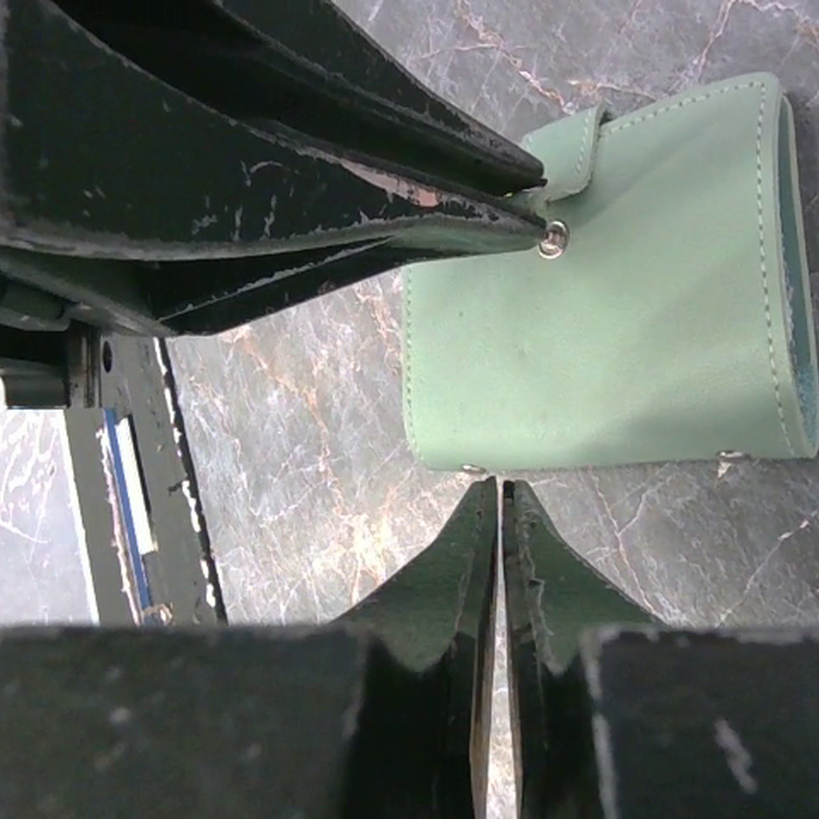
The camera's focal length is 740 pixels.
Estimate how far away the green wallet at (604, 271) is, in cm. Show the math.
Real size: about 8.1 cm
Edges: (597, 108), (613, 465)
Size in the image = sqrt((613 - 597)^2 + (465 - 108)^2) = 357 px
Depth = focal length * real size / size in the image = 740 * 8.1 / 357 = 16.8 cm
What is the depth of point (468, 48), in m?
0.212
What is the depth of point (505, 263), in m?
0.179
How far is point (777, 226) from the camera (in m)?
0.139
